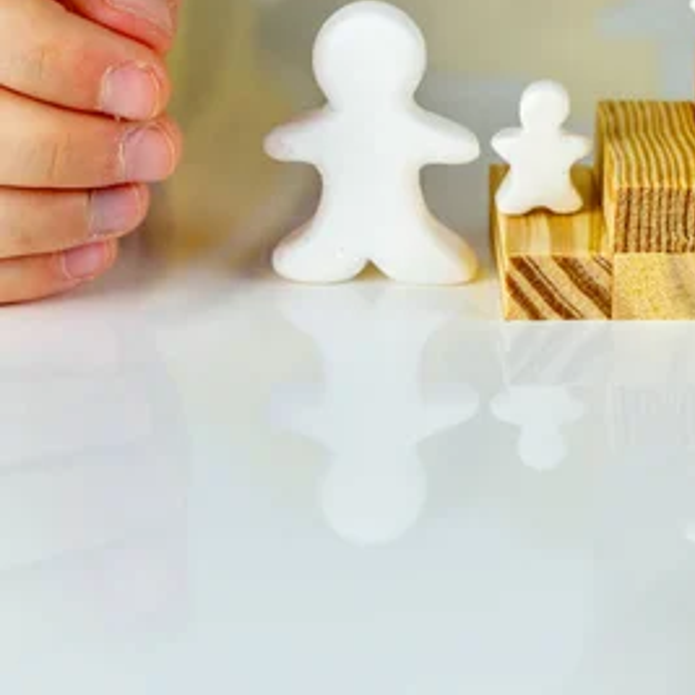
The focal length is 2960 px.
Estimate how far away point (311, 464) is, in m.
0.37
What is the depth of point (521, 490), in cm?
36.8
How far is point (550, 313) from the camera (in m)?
0.43
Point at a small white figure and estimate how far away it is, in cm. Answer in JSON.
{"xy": [373, 157], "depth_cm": 44.0}
